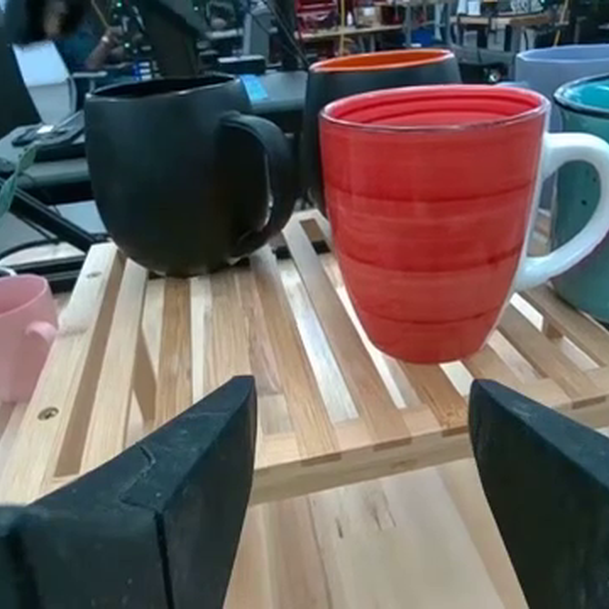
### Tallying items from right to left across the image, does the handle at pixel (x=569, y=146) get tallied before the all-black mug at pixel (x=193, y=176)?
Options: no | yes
yes

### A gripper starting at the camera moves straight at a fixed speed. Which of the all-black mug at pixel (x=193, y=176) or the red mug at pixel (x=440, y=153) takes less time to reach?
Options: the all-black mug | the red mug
the red mug

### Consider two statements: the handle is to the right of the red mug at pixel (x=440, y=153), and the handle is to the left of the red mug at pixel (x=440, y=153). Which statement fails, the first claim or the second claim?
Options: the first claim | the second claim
the second claim

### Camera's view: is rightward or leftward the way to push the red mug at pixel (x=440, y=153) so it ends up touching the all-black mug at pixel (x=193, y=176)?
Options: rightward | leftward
leftward

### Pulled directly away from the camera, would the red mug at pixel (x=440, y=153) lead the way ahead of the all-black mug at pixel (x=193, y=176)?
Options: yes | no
no

